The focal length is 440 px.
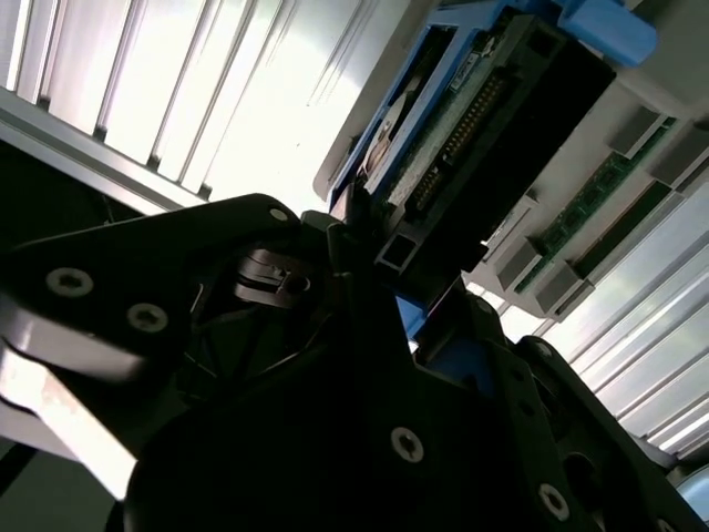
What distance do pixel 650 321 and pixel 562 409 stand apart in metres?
0.30

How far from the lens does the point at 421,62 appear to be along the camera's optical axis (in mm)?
171

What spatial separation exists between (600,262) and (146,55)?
1.071 ft

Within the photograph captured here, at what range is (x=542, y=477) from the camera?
7.2 centimetres

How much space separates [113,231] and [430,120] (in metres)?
0.09

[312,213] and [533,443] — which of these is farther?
[312,213]

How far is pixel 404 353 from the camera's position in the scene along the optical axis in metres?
0.09

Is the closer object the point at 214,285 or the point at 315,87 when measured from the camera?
the point at 214,285

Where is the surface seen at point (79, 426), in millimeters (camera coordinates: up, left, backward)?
(-24, 41, -65)

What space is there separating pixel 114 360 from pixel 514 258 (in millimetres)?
284

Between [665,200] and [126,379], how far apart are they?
0.31 metres

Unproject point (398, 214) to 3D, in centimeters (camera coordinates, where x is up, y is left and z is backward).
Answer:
(1.3, -1.2, -11.7)

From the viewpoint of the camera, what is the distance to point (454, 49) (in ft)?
0.42

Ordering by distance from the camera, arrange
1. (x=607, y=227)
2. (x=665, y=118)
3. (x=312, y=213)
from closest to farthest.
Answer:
(x=312, y=213) → (x=665, y=118) → (x=607, y=227)

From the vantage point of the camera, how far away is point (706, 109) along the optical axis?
25.6cm

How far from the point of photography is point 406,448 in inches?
2.66

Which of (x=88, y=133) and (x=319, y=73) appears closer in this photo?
(x=319, y=73)

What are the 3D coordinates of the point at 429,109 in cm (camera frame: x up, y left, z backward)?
(4.6, -2.2, -12.9)

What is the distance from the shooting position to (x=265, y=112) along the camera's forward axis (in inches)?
11.18

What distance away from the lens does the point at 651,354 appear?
353 millimetres

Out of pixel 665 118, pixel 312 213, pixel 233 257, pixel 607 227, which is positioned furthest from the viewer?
pixel 607 227

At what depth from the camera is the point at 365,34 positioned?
258mm

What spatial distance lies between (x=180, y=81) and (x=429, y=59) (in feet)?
0.61
